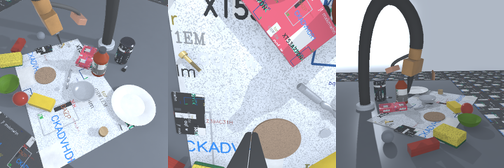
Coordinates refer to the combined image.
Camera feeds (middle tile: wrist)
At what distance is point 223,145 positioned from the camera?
256mm

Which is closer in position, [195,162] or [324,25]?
[324,25]

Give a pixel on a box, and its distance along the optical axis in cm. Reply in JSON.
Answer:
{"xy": [293, 25], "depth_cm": 15.4}

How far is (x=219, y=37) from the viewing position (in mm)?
187

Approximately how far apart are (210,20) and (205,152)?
0.244m

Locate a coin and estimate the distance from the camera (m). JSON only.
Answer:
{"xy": [325, 133], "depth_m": 0.229}

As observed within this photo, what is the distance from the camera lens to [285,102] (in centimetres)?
21.5

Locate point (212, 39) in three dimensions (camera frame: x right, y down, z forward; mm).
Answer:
(-56, -64, 189)

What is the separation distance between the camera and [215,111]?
0.754 ft

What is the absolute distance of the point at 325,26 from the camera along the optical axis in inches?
5.97

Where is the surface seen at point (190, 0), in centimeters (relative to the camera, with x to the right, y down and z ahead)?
(-8.0, -11.0, 17.4)

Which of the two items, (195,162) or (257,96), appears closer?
(257,96)

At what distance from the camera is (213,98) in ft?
0.728

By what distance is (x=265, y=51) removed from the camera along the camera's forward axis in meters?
0.189

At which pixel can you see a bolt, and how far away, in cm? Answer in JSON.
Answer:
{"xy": [189, 60], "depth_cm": 19.3}

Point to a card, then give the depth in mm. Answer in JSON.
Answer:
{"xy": [189, 113], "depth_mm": 234}

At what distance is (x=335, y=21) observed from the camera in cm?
16.4

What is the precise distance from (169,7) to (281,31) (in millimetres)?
152

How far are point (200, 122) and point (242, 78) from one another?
115 mm

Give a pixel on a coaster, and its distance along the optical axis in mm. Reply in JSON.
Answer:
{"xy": [278, 138], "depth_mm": 237}

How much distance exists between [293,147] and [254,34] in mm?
219
